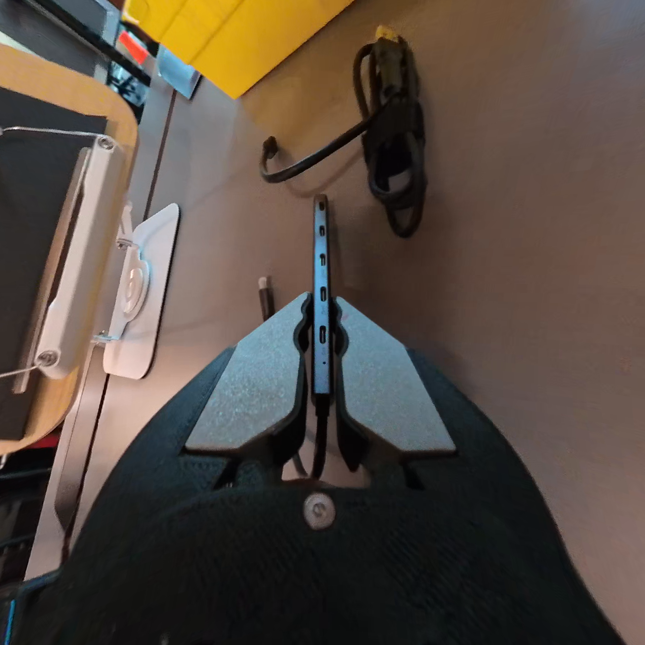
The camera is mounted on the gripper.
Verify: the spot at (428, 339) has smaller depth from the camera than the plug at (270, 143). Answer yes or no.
yes
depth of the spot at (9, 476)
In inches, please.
Roughly 58.2 in.
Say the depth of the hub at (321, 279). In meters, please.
About 0.131 m from the camera.
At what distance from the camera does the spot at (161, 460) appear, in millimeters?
62 mm from the camera.
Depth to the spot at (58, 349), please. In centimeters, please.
Approximately 20.7 cm.
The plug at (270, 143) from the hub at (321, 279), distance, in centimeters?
Roughly 16.7 cm.
